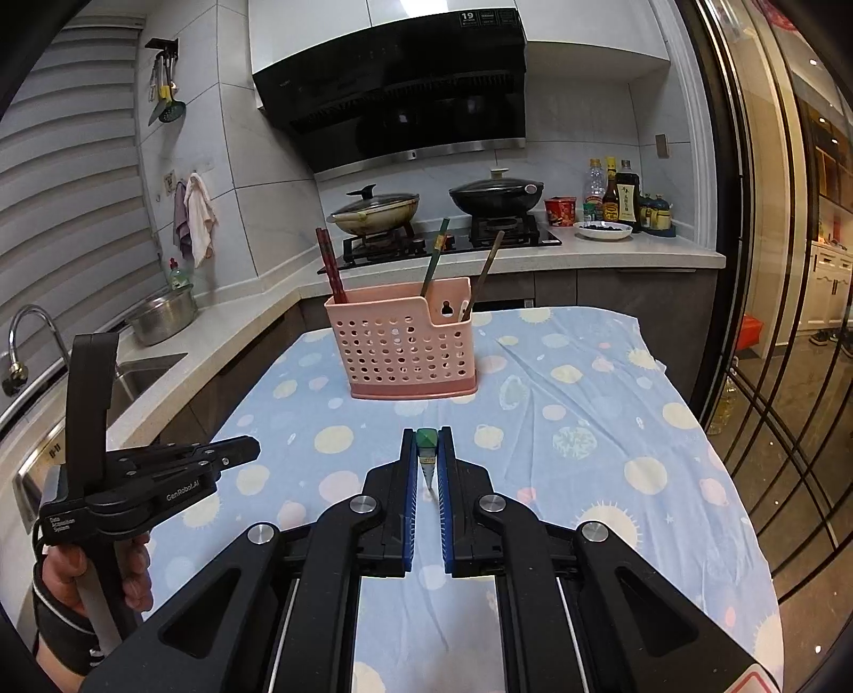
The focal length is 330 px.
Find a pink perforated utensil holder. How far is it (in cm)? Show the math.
Location: (404, 345)
Endpoints: (338, 348), (472, 335)
Size in pixels = √((472 - 338)² + (348 - 335)²) = 135 px
True size ≈ 18.0 cm
Distance from the camera = focal length · true size / size in pixels = 330 · 18.0 / 135 = 44.0 cm
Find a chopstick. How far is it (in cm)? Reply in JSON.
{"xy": [324, 239], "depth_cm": 42.6}
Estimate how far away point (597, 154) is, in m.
1.06
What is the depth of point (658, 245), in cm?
78.2
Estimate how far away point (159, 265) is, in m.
0.92
